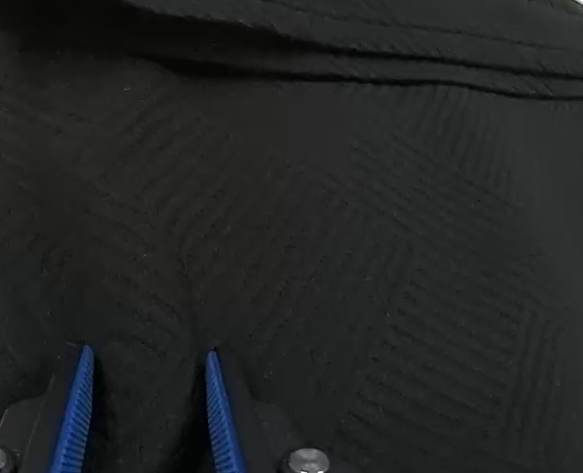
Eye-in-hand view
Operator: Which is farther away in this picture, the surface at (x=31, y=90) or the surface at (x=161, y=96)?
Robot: The surface at (x=161, y=96) is the more distant one.
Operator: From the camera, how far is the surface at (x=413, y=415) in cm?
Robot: Approximately 16 cm.
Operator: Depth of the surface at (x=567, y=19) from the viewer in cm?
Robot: Maybe 32 cm.
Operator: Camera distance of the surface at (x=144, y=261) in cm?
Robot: It's roughly 15 cm from the lens.
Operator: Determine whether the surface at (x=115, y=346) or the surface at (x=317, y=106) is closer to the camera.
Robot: Pretty sure it's the surface at (x=115, y=346).
